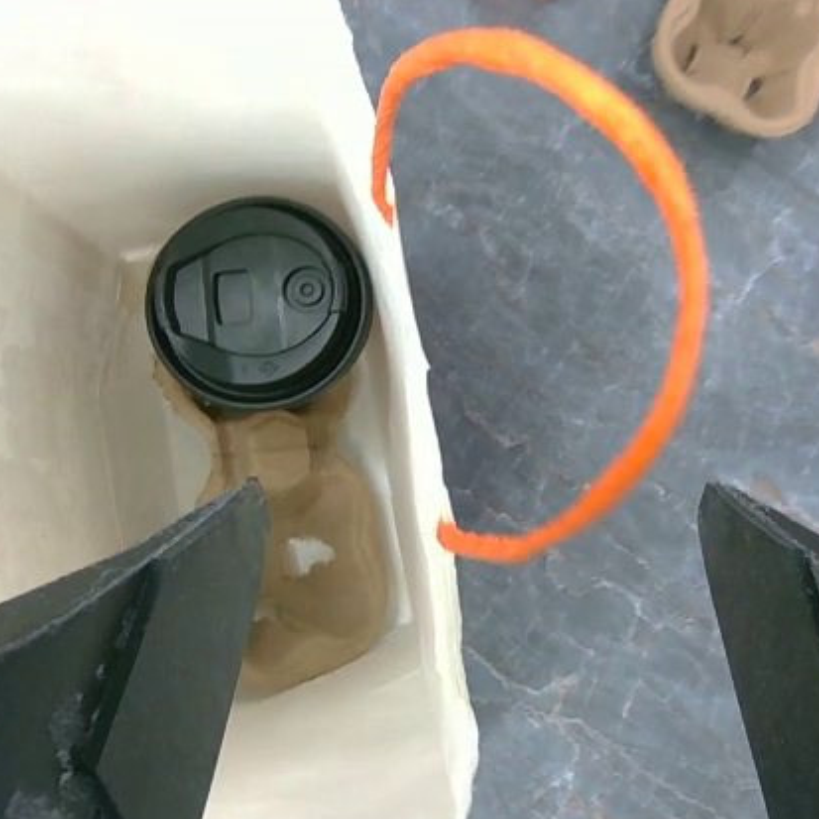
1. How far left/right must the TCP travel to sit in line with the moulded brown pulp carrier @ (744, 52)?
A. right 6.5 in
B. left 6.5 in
A
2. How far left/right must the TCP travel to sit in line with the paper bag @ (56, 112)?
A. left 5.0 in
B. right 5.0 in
A
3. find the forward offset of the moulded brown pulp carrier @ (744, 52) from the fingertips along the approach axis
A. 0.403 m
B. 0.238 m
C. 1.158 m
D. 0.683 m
A
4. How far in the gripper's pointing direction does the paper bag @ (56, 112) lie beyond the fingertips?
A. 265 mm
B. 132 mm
B
